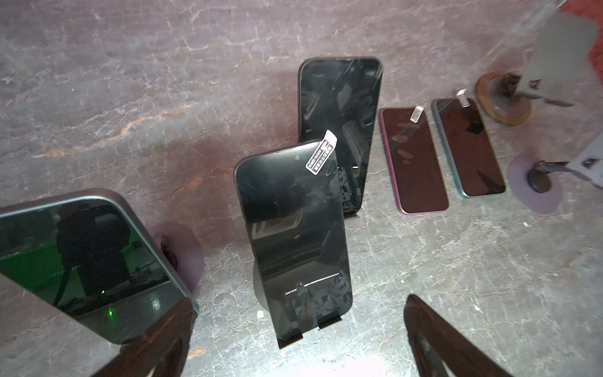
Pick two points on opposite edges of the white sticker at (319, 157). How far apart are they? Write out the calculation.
Actual span ≈ 2.9 cm
Endpoints: (310, 172), (334, 135)
Apparent span = √((334 - 310)² + (172 - 135)²) = 44 px
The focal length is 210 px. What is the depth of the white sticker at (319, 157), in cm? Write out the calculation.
Depth = focal length × actual span / apparent span = 210 × 2.9 / 44 = 13.8 cm
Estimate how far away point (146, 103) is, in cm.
28.5
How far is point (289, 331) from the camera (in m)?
0.17
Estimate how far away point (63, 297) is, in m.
0.14
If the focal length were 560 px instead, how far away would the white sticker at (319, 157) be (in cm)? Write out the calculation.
Depth = focal length × actual span / apparent span = 560 × 2.9 / 44 = 36.9 cm
